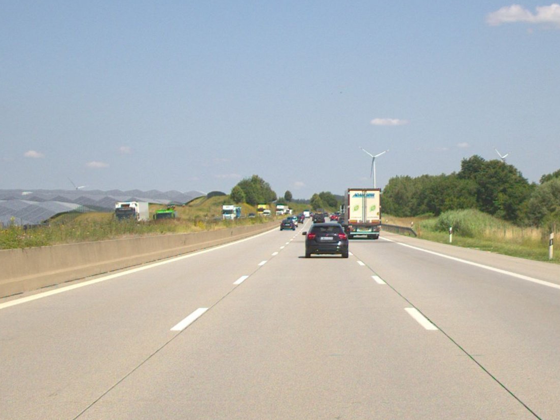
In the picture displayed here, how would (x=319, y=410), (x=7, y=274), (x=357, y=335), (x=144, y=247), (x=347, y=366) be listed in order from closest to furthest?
(x=319, y=410), (x=347, y=366), (x=357, y=335), (x=7, y=274), (x=144, y=247)

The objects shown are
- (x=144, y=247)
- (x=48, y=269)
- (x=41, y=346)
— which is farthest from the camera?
(x=144, y=247)

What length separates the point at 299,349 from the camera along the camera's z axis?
20146mm

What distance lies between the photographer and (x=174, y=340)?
71.7 ft

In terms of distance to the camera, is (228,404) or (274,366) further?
(274,366)

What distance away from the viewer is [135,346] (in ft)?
67.7

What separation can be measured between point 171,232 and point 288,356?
50643mm

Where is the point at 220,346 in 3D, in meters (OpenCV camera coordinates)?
(-0.70, 1.62, 20.72)

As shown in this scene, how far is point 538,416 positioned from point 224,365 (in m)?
5.38

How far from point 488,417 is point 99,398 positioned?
3397 millimetres

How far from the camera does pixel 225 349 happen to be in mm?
20049

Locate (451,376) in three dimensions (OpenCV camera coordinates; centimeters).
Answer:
(168, 162, 1693)

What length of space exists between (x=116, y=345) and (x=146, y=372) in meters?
3.60

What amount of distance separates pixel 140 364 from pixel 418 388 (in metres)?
3.72

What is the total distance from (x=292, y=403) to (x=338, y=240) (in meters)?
54.6

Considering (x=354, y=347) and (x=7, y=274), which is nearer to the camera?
(x=354, y=347)

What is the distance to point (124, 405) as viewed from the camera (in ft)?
46.8

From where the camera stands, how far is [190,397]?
48.7 ft

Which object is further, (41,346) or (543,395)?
(41,346)

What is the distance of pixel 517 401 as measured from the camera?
14.5 m

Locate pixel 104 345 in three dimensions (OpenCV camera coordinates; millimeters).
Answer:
(-2098, 1610, 20802)

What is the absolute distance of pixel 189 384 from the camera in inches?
633

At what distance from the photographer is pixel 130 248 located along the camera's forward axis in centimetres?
5405
